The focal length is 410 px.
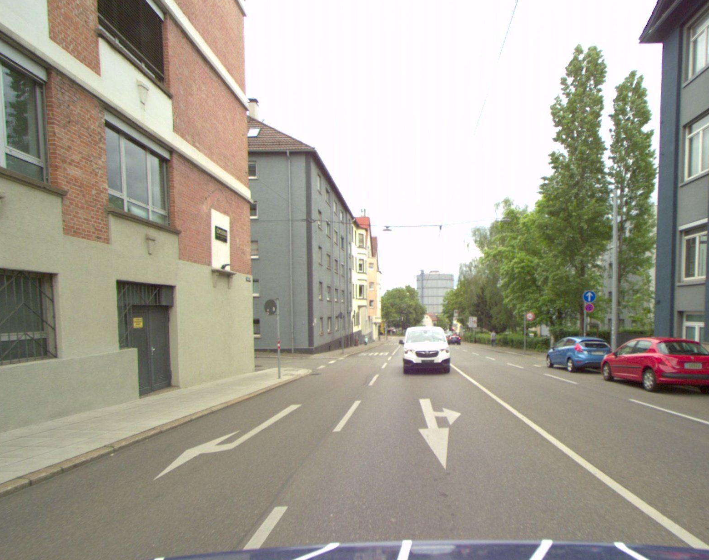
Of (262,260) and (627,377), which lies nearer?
(627,377)

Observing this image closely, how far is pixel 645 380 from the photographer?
10.00m

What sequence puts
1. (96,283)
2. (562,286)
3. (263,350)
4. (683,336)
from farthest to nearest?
1. (263,350)
2. (562,286)
3. (683,336)
4. (96,283)

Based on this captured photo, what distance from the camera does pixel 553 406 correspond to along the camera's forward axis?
8313 millimetres

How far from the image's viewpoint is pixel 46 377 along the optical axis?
316 inches

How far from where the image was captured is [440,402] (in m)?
9.26

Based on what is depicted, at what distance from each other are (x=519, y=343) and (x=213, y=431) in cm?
3438

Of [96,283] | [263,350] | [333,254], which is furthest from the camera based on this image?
[333,254]

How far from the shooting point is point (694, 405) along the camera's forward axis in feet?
27.8

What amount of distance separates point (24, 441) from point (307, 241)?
22703mm

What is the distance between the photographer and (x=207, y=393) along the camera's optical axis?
40.4ft

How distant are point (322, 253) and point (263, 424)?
24.7 meters

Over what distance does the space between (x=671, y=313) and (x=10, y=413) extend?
1951cm

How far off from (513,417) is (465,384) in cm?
506

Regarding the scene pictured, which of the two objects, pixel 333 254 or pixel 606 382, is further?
pixel 333 254

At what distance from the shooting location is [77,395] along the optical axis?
28.5 ft

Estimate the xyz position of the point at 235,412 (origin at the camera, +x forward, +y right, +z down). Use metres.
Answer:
(9.90, -2.72, 3.15)

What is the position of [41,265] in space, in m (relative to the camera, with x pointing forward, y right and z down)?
(8.25, -5.43, -0.18)

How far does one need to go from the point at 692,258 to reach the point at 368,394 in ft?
47.0

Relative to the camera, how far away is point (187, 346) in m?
12.7

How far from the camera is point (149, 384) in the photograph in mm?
11245

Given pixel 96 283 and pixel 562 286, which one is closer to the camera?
pixel 96 283

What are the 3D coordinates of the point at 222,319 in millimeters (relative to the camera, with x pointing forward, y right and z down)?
(15086, -4441, 1454)
